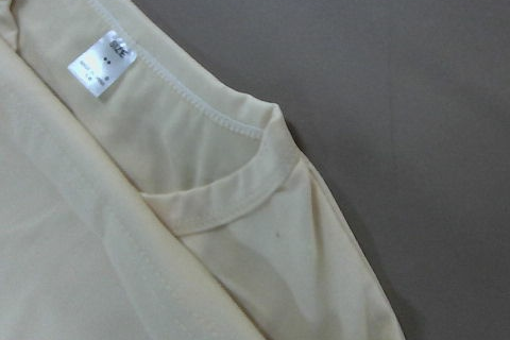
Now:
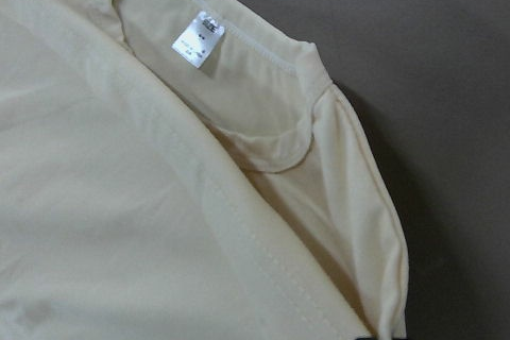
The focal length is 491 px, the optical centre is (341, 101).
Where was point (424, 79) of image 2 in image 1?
[488, 203]
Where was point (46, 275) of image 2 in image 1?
out of view
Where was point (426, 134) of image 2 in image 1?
[483, 277]
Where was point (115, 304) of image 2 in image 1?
out of view
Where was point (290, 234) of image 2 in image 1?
out of view
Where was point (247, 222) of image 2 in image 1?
out of view
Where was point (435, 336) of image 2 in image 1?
out of view
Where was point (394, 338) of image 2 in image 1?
out of view
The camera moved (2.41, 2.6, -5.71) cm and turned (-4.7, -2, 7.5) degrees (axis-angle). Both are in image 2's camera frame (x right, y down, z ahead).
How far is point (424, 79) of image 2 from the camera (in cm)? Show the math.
Match in image 1: (488, 203)
Lens distortion: small
Without the rotation = (488, 203) rotated by (4.7, 2, -7.5) degrees = (514, 142)
Shift in x = 514 − 424 = 90 px
Pixels from centre = 514 − 341 = 173 px
Depth = (focal length × move right − pixels from centre × move ahead) ÷ shift = (491 × 2.41 − 173 × (-5.71)) ÷ 90 = (1183.31 − (-987.83)) ÷ 90 = 2171.14 ÷ 90 = 24.1 cm
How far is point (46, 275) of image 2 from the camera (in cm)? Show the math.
Match in image 1: out of view, so can't triangulate
Estimated depth ≈ 27.7 cm
